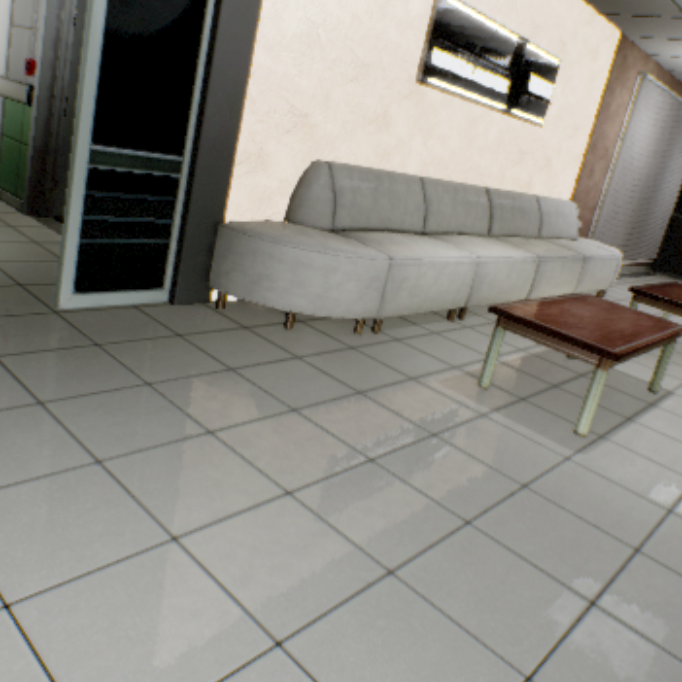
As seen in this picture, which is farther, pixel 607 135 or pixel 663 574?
pixel 607 135

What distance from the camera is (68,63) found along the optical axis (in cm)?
529

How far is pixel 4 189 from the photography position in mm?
5895

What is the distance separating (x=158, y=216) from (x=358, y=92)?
188cm

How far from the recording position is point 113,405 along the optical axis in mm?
2749

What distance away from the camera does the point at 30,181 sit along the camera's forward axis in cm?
546

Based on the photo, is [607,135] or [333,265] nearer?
[333,265]

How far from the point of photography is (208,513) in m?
2.20

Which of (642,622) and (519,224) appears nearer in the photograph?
(642,622)

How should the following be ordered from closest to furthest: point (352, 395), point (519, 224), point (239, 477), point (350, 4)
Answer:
point (239, 477) < point (352, 395) < point (350, 4) < point (519, 224)

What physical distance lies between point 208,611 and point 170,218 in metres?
2.76

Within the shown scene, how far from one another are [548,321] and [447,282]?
1307 mm

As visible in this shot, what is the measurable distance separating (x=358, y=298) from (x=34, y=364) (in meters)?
2.02

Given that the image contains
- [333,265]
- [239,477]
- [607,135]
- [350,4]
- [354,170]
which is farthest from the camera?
[607,135]

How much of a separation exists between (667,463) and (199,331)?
9.06ft

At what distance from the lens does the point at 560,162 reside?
25.2ft

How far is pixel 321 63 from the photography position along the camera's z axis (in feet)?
14.0

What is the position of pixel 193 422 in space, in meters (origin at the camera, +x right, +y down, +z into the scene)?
(-0.64, 0.34, 2.76)

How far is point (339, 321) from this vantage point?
4.60m

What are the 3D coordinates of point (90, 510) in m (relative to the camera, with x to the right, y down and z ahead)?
(-0.81, 0.54, 2.09)

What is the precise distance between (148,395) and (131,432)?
1.14 ft

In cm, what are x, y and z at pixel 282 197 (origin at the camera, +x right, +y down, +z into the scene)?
(-43, -108, 451)

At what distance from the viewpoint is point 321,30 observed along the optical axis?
417cm
